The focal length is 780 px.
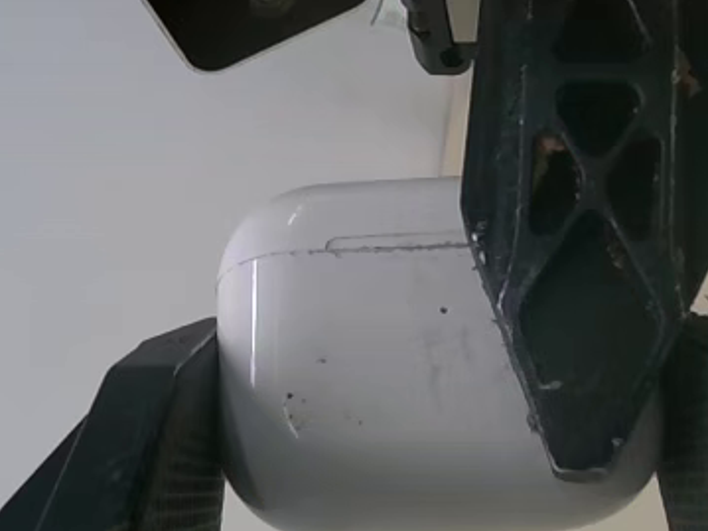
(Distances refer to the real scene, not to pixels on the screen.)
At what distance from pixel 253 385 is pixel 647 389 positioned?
41 mm

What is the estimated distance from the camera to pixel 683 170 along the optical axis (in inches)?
2.95

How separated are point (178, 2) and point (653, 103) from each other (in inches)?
3.49

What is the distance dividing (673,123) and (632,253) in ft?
0.046

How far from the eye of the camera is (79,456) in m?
0.067

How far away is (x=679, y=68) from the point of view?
0.078 meters

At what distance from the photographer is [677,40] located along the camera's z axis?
7.9 centimetres

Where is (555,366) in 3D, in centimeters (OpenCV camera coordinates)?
(2.0, 1.0, 7.5)

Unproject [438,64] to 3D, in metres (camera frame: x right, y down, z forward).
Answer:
(0.014, -0.034, 0.131)

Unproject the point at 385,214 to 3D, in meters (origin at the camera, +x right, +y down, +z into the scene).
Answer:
(0.004, -0.006, 0.090)

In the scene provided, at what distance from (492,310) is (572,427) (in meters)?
0.015

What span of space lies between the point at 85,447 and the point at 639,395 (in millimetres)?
51

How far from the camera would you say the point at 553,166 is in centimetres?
7.7

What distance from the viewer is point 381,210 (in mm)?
90

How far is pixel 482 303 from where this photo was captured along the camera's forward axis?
8.3 cm

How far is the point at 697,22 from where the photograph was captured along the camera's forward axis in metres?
0.082

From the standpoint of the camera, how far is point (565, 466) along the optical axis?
0.240ft
